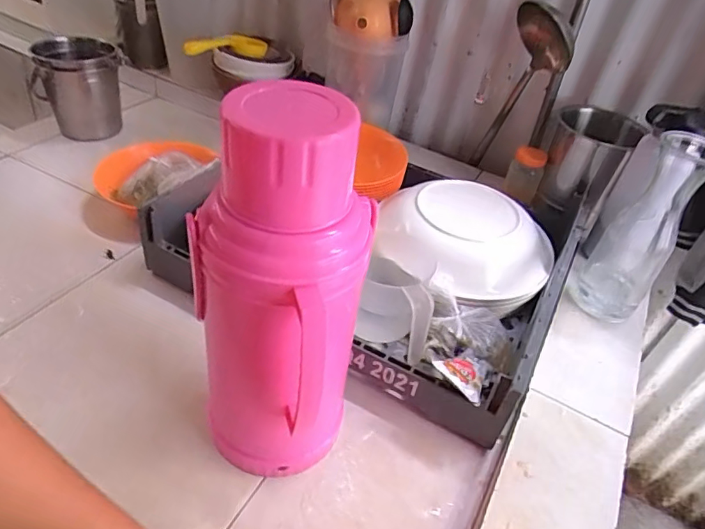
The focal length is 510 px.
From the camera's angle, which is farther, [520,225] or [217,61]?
[217,61]

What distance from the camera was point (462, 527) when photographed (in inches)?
21.13

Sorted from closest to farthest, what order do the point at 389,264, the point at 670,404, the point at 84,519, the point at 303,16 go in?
the point at 84,519
the point at 389,264
the point at 303,16
the point at 670,404

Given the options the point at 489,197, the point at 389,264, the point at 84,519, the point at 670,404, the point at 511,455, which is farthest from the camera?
the point at 670,404

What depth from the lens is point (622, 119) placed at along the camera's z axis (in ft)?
2.989

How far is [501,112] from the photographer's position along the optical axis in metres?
1.026

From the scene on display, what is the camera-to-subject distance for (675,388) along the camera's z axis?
1.152 m

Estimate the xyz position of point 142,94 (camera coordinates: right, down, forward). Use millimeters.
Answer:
(-496, -402, 1215)

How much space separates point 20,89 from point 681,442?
182.0 cm

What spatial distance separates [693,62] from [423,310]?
69.4 centimetres

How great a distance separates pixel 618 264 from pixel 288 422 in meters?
0.559

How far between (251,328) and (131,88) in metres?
1.010

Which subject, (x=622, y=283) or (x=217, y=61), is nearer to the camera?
(x=622, y=283)

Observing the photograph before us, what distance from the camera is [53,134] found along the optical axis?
1.028 meters

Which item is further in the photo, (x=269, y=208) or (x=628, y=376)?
(x=628, y=376)

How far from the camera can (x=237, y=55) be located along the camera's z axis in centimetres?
101.5

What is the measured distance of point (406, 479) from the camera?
579mm

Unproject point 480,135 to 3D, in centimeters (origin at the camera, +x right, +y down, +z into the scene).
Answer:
(26.7, -26.9, 107.1)

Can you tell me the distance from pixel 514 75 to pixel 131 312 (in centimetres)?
78.3

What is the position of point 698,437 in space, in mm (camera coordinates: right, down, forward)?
(799, 400, 1185)

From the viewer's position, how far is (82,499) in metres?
0.345

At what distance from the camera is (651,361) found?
1141 mm

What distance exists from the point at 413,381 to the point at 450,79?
0.657m
